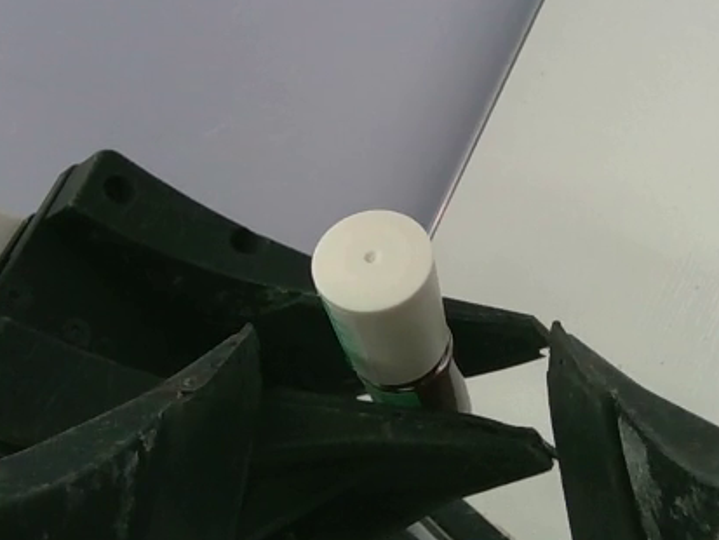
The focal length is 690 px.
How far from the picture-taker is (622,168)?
480 mm

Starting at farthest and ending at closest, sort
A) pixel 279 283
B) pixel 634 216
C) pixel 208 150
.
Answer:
pixel 208 150 → pixel 634 216 → pixel 279 283

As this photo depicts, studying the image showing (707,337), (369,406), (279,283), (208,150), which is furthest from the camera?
(208,150)

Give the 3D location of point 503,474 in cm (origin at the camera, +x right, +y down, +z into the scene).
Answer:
(3.4, 4.7, 15.6)

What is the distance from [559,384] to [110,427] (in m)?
0.078

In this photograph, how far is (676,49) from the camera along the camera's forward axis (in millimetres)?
478

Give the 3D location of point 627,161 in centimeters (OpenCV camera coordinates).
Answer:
(19.5, -7.9, 48.0)

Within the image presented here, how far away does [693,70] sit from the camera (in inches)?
18.00

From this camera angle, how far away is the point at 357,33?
0.629 m

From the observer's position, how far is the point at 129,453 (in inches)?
3.52

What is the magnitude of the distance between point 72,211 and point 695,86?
1.415ft

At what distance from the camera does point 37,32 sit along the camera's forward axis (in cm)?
52.3

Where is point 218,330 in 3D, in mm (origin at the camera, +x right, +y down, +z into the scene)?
(-38, 16, 190)

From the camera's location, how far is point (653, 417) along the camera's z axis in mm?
92

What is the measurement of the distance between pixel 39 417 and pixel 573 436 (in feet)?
0.332

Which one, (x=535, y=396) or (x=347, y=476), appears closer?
(x=347, y=476)

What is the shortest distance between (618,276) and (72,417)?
38.6 centimetres

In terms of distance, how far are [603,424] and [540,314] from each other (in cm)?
41.2

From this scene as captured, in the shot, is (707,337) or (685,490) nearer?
(685,490)

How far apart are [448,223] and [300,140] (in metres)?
0.156

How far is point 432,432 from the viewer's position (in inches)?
5.89

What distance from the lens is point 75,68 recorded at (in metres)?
0.539
